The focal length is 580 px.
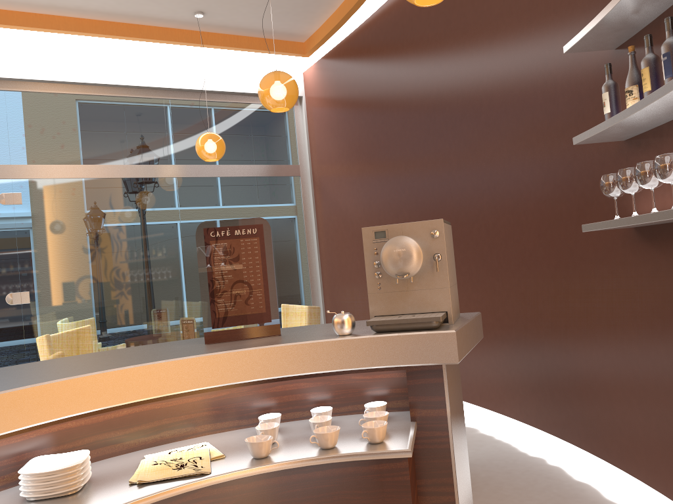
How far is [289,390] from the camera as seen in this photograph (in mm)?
1939

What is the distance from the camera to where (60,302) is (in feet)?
19.6

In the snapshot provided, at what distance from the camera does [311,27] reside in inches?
256

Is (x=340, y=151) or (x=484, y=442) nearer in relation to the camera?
(x=484, y=442)

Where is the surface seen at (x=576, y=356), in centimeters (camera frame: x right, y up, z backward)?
(142, -62, -345)

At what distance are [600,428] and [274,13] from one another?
493 cm

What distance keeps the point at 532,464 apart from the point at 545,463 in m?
0.08

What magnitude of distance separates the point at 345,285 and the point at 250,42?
2.97m

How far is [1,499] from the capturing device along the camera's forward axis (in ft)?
4.75

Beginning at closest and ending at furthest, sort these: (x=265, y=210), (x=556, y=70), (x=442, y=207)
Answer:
1. (x=556, y=70)
2. (x=442, y=207)
3. (x=265, y=210)

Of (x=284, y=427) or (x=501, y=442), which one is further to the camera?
(x=501, y=442)

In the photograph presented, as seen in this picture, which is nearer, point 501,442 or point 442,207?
point 501,442

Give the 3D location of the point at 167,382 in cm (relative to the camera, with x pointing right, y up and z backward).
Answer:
(-48, -37, -164)

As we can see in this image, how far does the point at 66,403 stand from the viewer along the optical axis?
4.84 ft

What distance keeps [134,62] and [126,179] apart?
1.30m

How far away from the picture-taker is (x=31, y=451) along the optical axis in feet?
5.16

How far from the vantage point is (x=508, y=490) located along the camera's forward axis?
127 inches

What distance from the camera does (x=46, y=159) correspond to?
6.00 m

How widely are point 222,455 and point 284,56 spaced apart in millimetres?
6087

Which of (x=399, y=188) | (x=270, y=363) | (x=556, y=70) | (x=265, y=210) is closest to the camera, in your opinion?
(x=270, y=363)

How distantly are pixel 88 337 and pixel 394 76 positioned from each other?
363 cm

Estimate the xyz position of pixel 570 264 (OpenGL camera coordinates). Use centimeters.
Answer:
(137, -7, -342)

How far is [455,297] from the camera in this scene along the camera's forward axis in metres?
1.99
